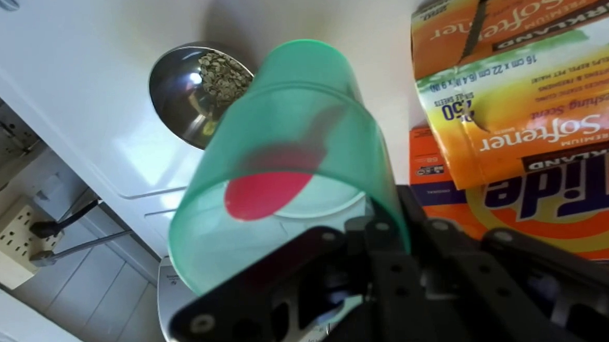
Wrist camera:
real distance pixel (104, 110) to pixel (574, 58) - 0.489 m
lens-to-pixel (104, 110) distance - 0.487 m
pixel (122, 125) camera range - 0.497 m
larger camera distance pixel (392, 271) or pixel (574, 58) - pixel (574, 58)
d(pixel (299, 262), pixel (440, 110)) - 0.186 m
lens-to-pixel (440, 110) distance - 0.253 m
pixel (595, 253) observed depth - 0.255 m
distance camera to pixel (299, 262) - 0.106 m
